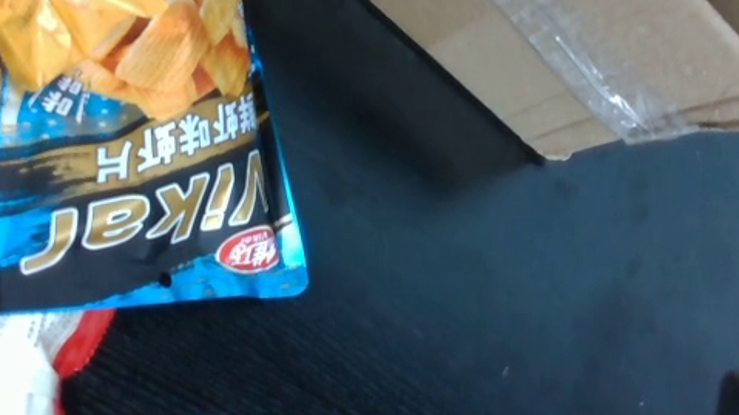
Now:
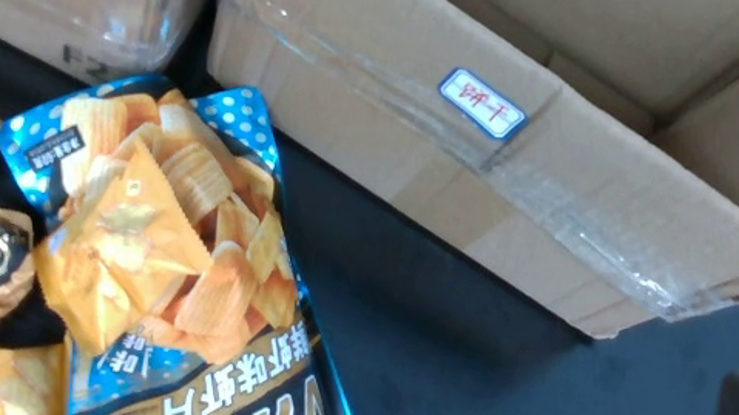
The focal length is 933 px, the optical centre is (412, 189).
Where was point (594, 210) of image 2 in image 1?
[577, 12]
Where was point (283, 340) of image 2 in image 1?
[230, 108]
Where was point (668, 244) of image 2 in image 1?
[647, 58]
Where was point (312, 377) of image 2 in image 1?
[256, 152]
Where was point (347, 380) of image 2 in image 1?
[291, 162]
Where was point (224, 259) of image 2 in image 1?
[176, 10]
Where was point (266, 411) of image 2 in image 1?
[205, 176]
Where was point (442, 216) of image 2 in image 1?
[411, 8]
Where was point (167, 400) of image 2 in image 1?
[101, 149]
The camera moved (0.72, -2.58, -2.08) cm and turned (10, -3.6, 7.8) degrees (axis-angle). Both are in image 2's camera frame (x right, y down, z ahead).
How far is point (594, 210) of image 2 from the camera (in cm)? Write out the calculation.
Same point in image 1: (577, 12)
Lens distortion: small
With the camera's turn undone = (577, 12) rotated by (-10, 3.6, -7.8) degrees = (620, 151)
Parallax in y = 151 − 210 = -59 px
Pixels from centre = 151 − 189 = -38 px
Depth = (focal length × move down − pixels from centre × move ahead) ÷ parallax = (933 × (-2.58) − (-38) × (-2.08)) ÷ (-59) = (-2407.14 − 79.04) ÷ (-59) = -2486.18 ÷ (-59) = 42.1 cm
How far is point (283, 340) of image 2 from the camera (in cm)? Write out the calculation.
Same point in image 1: (230, 108)
Lens distortion: small
With the camera's turn undone = (230, 108) rotated by (-10, 3.6, -7.8) degrees = (292, 292)
Parallax in y = 292 − 340 = -48 px
Pixels from centre = 292 − 189 = 103 px
Depth = (focal length × move down − pixels from centre × move ahead) ÷ parallax = (933 × (-2.58) − 103 × (-2.08)) ÷ (-48) = (-2407.14 − (-214.24)) ÷ (-48) = -2192.9 ÷ (-48) = 45.7 cm
